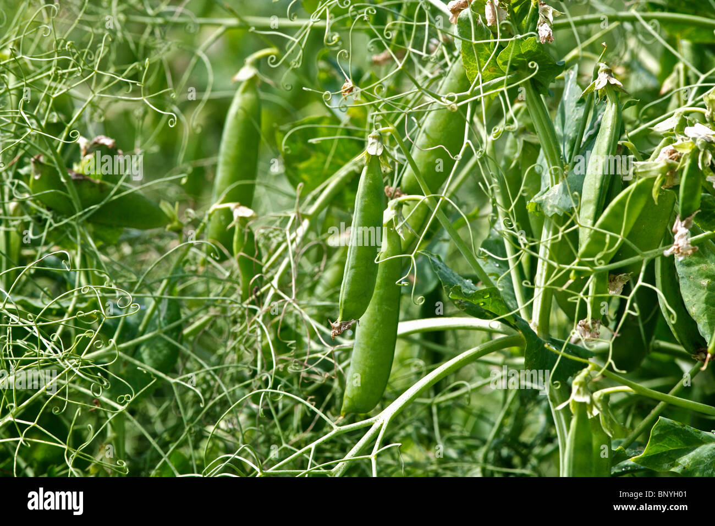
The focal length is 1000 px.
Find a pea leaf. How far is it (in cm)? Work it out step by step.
Pixel: (502, 312)
Endpoints: (424, 252), (574, 372)
Size in pixels = √((574 - 424)² + (372 - 252)²) = 192 px
Real size ≈ 7.1 cm
Distance from the camera = focal length × real size / size in pixels = 1000 × 7.1 / 192 = 37.0 cm
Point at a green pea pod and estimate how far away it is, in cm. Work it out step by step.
Pixel: (377, 329)
Endpoints: (359, 411), (396, 202)
Size in pixels = √((396 - 359)² + (411 - 202)²) = 212 px
Real size ≈ 8.1 cm
Distance from the camera = focal length × real size / size in pixels = 1000 × 8.1 / 212 = 38.2 cm
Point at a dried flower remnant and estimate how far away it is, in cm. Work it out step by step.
Pixel: (681, 239)
Endpoints: (678, 259), (686, 218)
Size in pixels = √((686 - 678)² + (259 - 218)²) = 42 px
Real size ≈ 1.4 cm
Distance from the camera = focal length × real size / size in pixels = 1000 × 1.4 / 42 = 33.3 cm
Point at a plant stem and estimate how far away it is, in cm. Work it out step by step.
Pixel: (424, 385)
Endpoints: (333, 469), (520, 334)
Size in pixels = √((520 - 333)² + (469 - 334)²) = 231 px
Real size ≈ 8.4 cm
Distance from the camera = focal length × real size / size in pixels = 1000 × 8.4 / 231 = 36.4 cm
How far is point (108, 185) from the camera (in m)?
0.458
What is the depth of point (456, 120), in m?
0.404
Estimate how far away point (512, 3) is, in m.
0.359
